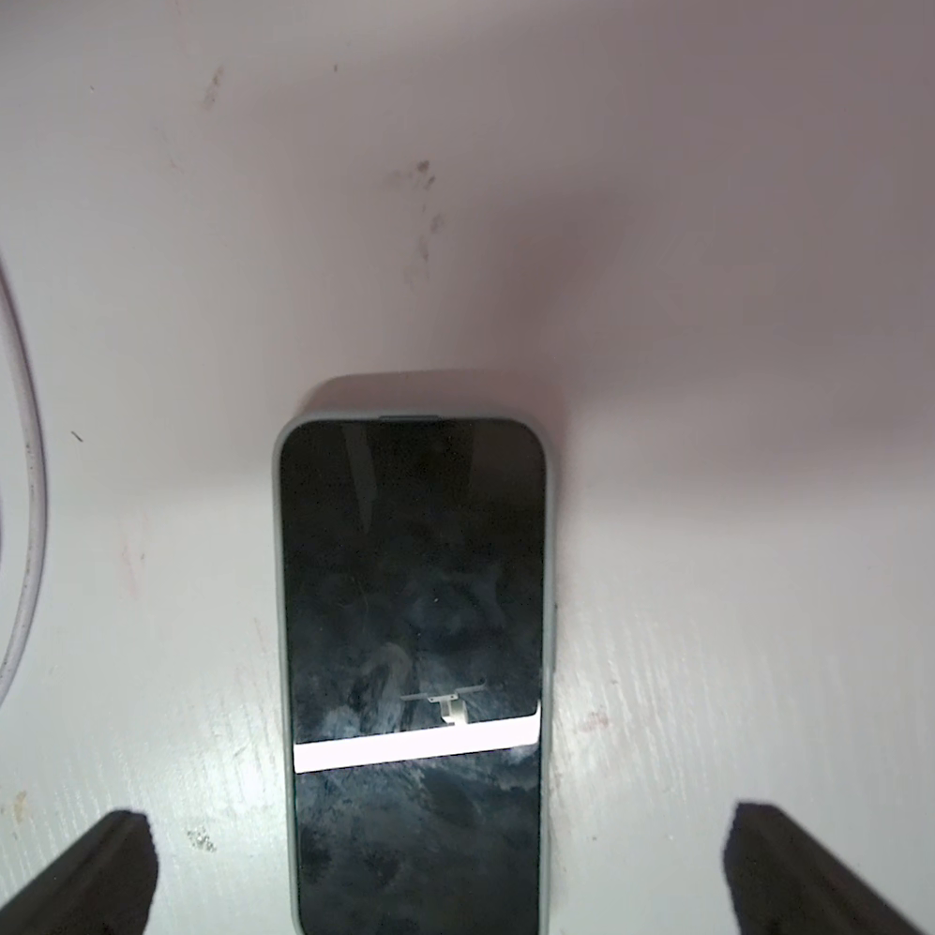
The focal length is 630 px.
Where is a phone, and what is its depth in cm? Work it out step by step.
Position in the image: (408, 500)
Edges: (287, 694), (548, 692)
Size in pixels = sqrt((548 - 287)**2 + (694 - 692)**2) = 261 px
Physical size ~ 7.2 cm
Depth = focal length * physical size / size in pixels = 630 * 7.2 / 261 = 17.4 cm
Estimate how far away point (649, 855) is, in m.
0.18
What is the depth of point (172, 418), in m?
0.18
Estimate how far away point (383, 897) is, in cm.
18.4
